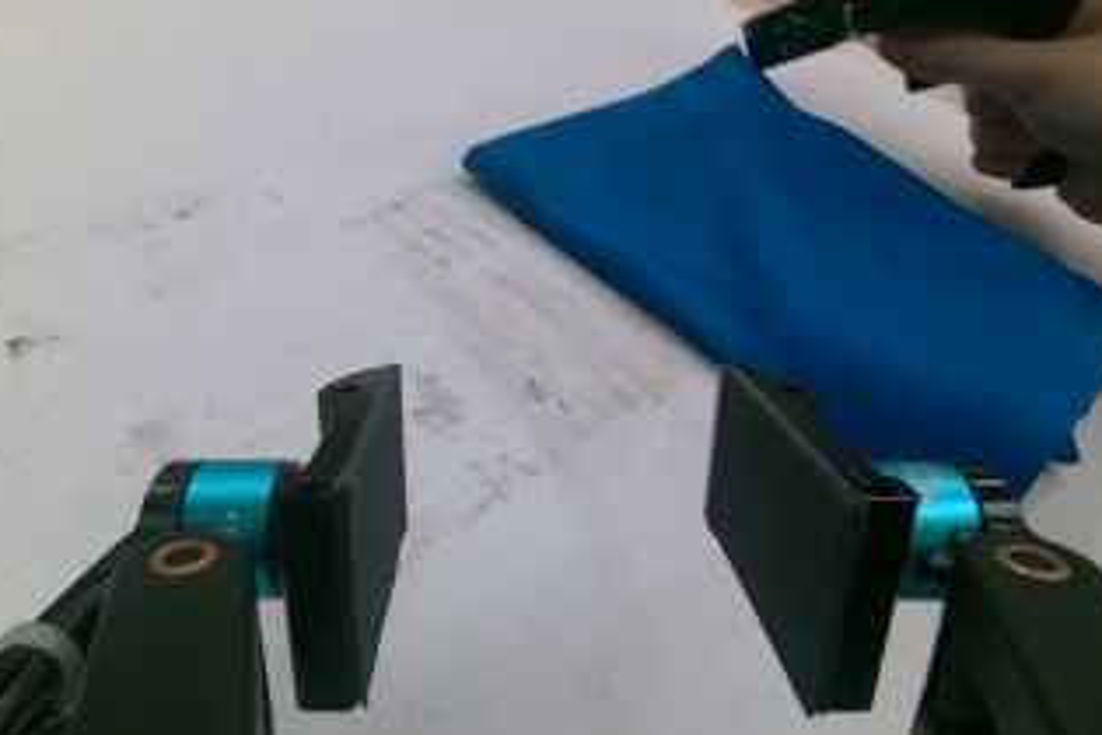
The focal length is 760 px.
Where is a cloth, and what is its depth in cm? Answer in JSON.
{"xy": [799, 264], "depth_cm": 29.4}
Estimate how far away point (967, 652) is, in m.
0.069
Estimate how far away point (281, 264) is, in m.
0.252
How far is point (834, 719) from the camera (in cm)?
17.2
